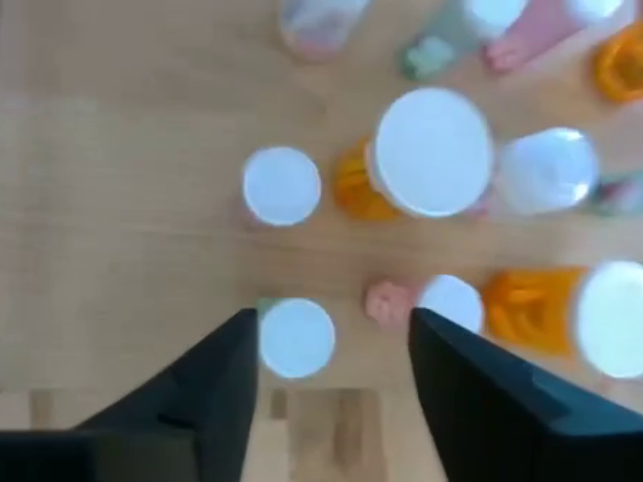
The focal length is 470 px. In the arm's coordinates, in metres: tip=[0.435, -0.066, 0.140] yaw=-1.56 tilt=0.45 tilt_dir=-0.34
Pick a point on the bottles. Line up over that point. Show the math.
Bottles: at (433, 150)
Spot straight below the gripper: (286, 314)
Offset right in the image ≈ 0.039 m
Offset up in the image ≈ 0.058 m
Image right, in the arm's axes = (cos(yaw), sin(yaw)) = (cos(-1.56), sin(-1.56)) = (0.011, -1.000)
Image up, in the arm's axes = (-sin(yaw), cos(yaw)) = (1.000, 0.011)
Move = offset right × image right + offset up × image up = 0.039 × (0.011, -1.000) + 0.058 × (1.000, 0.011) = (0.058, -0.038) m
New position = tip + move = (0.435, -0.066) + (0.058, -0.038) = (0.493, -0.104) m
Distance to move = √(0.058² + (-0.038)²) = 0.069 m
Lined up before the move (within 0.02 m)? 0.069 ≥ 0.02, so no
